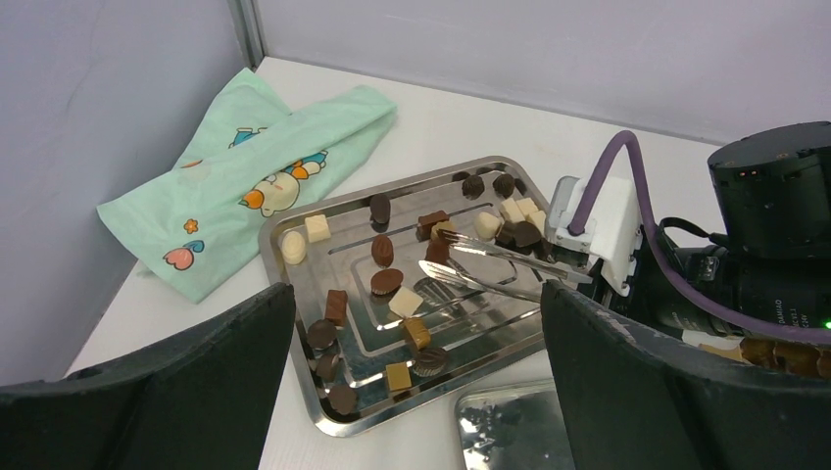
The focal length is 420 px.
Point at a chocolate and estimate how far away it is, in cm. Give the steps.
Position in the image: (382, 252)
Edge pixels: (382, 234), (382, 267)
Apparent size = 267 - 234 = 33 px
Real size ≈ 3.8 cm
Depth = focal length · real size / apparent size = 420 · 3.8 / 33 = 48.4 cm
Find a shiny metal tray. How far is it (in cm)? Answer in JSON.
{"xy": [483, 325], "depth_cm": 45.2}
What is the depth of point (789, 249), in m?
0.22
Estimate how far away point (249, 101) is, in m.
0.57
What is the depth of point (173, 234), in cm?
44.5
